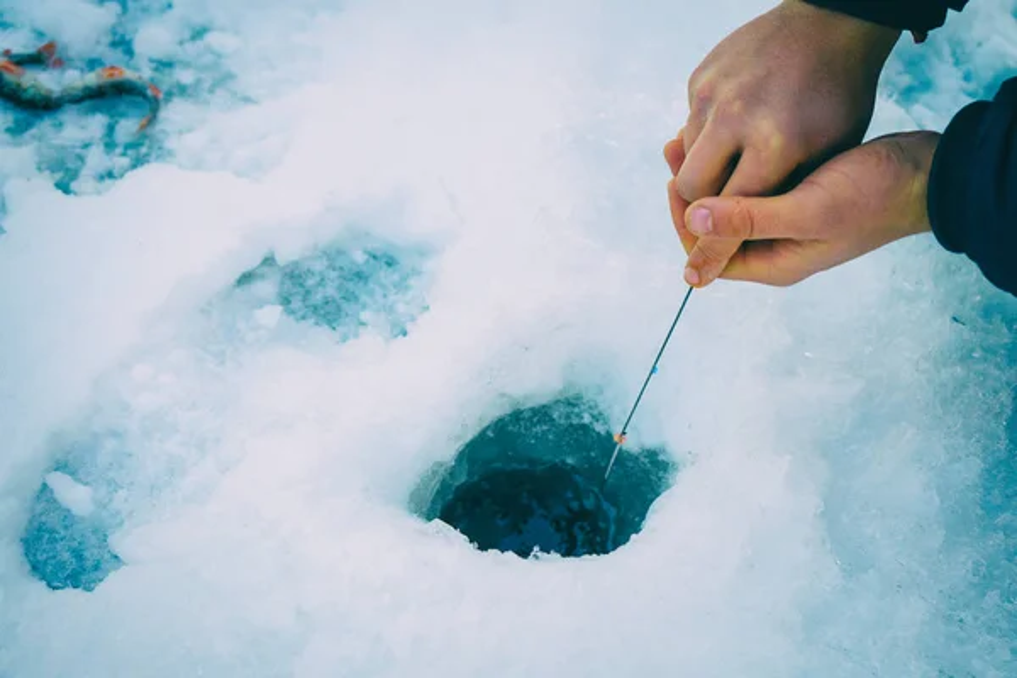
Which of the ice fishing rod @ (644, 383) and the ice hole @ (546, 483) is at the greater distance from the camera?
the ice hole

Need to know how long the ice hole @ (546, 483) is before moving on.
181 mm

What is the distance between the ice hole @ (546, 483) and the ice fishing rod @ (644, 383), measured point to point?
138 mm

